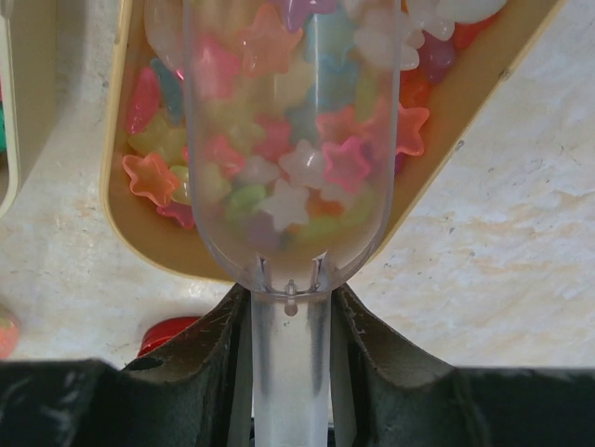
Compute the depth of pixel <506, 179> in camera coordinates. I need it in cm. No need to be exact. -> It's 20 centimetres away.
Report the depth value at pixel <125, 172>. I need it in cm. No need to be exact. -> Close to 14 centimetres.
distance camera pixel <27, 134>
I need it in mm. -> Depth: 117 millimetres.
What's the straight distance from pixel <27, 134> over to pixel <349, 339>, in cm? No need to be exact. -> 11 centimetres
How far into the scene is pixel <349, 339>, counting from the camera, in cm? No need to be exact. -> That's 9 centimetres.
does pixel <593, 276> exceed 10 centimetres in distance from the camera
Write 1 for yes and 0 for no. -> 1
